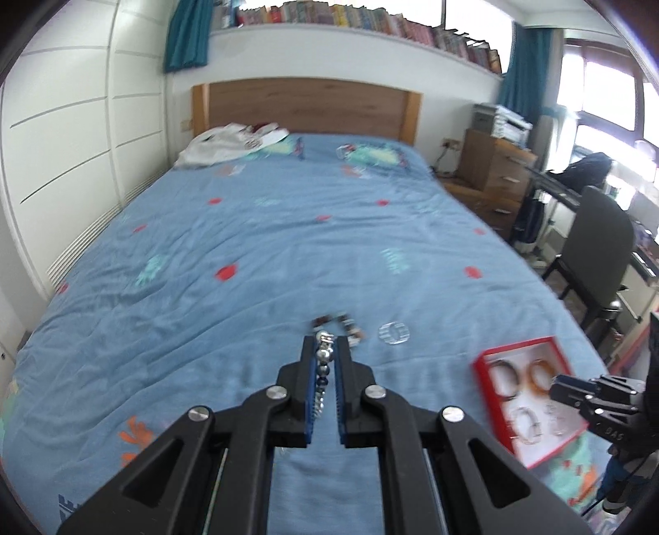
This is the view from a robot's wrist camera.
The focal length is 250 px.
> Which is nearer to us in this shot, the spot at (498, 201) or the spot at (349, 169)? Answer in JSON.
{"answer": "spot at (349, 169)"}
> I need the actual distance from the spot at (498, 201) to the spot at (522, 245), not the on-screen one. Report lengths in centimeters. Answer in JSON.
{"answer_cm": 45.3}
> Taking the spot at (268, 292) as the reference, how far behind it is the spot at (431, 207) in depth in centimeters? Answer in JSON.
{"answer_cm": 42.6}
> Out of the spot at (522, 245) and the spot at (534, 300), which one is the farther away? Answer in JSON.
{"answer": "spot at (522, 245)"}
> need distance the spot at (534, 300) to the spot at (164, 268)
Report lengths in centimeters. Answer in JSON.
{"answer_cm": 84.9}
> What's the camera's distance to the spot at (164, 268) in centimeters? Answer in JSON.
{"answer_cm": 44.6}
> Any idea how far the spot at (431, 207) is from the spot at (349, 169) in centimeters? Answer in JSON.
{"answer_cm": 43.4}
